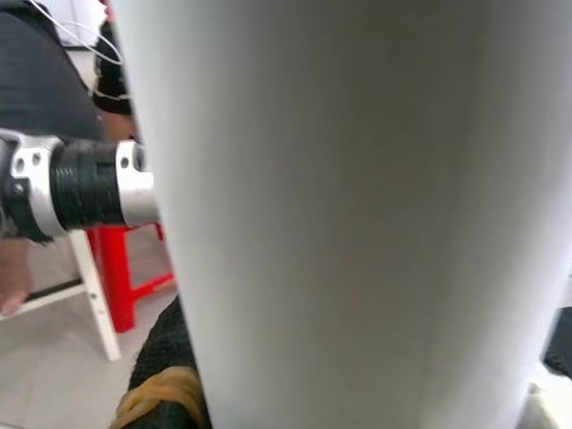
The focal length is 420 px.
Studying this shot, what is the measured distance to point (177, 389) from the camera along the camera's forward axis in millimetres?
69

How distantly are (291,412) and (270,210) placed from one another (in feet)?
0.11

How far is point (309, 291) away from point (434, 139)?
0.080 feet

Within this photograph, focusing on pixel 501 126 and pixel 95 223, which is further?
pixel 95 223

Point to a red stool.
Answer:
[120,269]

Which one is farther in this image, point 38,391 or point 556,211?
point 38,391

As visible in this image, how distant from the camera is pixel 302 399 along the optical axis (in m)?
0.06

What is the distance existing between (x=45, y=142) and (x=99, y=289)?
695 mm

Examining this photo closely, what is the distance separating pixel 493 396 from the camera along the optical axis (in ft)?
0.21

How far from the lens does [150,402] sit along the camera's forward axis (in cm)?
6.7

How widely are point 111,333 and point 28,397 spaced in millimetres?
211

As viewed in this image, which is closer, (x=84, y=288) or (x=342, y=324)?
(x=342, y=324)

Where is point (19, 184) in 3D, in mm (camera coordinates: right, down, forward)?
(-159, -18, 248)

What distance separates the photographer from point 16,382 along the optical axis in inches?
36.63

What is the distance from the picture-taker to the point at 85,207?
25.6cm

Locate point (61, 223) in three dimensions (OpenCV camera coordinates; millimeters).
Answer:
(-138, 6, 256)

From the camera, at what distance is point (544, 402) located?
0.224 feet

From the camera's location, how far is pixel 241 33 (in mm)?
47
